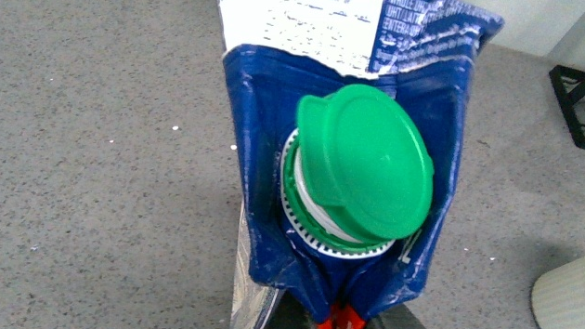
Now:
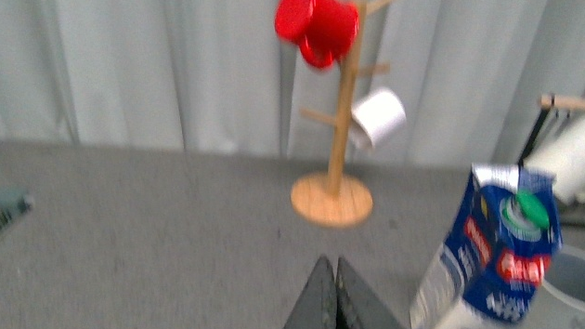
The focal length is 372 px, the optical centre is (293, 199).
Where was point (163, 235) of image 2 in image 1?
[57, 100]
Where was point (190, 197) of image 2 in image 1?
[110, 37]
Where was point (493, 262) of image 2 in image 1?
out of view
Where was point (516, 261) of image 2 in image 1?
out of view
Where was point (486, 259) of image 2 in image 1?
out of view
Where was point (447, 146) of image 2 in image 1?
[508, 12]
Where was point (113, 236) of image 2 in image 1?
out of view
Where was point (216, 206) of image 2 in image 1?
[152, 59]
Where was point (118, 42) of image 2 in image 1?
out of view
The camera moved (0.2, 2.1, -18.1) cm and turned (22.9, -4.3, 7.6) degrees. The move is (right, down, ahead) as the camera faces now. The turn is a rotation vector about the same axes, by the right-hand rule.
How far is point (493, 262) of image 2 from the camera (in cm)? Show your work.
Match in image 1: out of view, so can't triangulate
Depth by eye ≈ 27.5 cm
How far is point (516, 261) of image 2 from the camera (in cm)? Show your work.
Match in image 1: out of view, so can't triangulate
Depth by eye ≈ 26.5 cm
